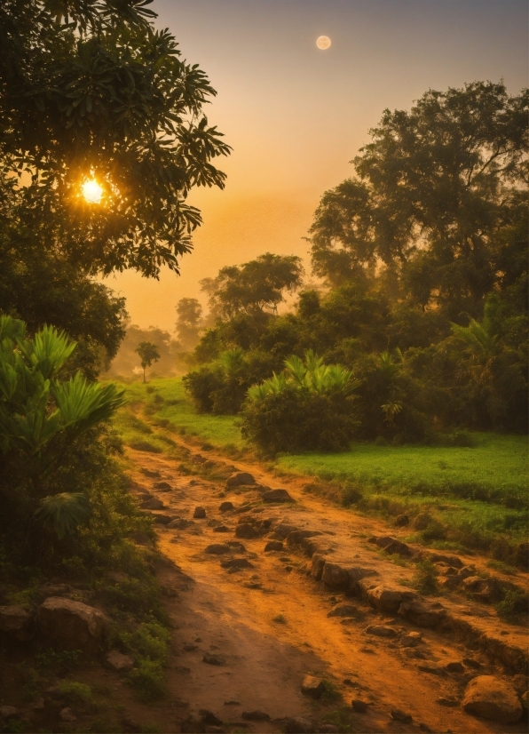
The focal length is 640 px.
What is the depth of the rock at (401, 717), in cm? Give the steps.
Endpoints: (390, 713), (412, 719)
Physical span ~ 19.7 cm
Span in pixels = sqrt((412 - 390)**2 + (719 - 713)**2) = 23 px
Depth = focal length * physical span / span in pixels = 640 * 19.7 / 23 = 548.2 cm
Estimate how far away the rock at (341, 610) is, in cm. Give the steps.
Endpoints: (328, 612), (360, 612)
Physical span ~ 39.1 cm
Span in pixels = 360 - 328 = 32 px
Depth = focal length * physical span / span in pixels = 640 * 39.1 / 32 = 782.0 cm
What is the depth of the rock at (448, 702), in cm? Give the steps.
Endpoints: (436, 701), (458, 702)
Physical span ~ 20.4 cm
Span in pixels = sqrt((458 - 436)**2 + (702 - 701)**2) = 22 px
Depth = focal length * physical span / span in pixels = 640 * 20.4 / 22 = 593.5 cm
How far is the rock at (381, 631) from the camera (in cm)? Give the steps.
Endpoints: (365, 629), (397, 634)
Physical span ~ 37.0 cm
Span in pixels = sqrt((397 - 365)**2 + (634 - 629)**2) = 32 px
Depth = focal length * physical span / span in pixels = 640 * 37.0 / 32 = 740.0 cm
